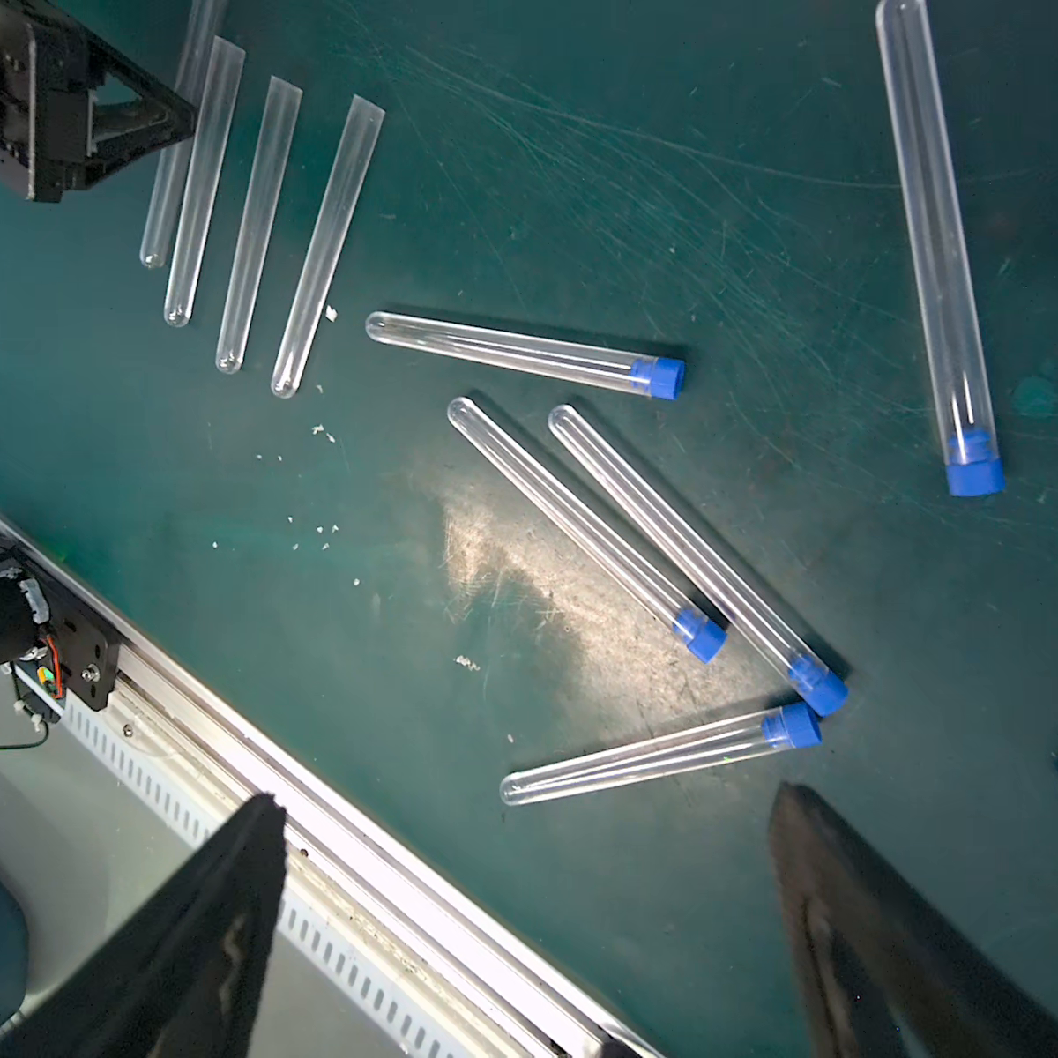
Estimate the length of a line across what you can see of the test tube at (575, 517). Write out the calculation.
Real span ≈ 16.2 cm
Endpoints: (452, 401), (718, 651)
Apparent span = sqrt((718 - 452)^2 + (651 - 401)^2) = 365 px
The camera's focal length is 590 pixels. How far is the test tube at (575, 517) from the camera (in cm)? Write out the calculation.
Distance = focal length * real span / apparent span = 590 * 16.2 / 365 = 26.2 cm
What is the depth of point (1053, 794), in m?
0.217
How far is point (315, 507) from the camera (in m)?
0.347
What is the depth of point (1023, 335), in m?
0.201
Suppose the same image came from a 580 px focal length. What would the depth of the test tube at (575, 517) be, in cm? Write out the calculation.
Distance = focal length * real span / apparent span = 580 * 16.2 / 365 = 25.7 cm
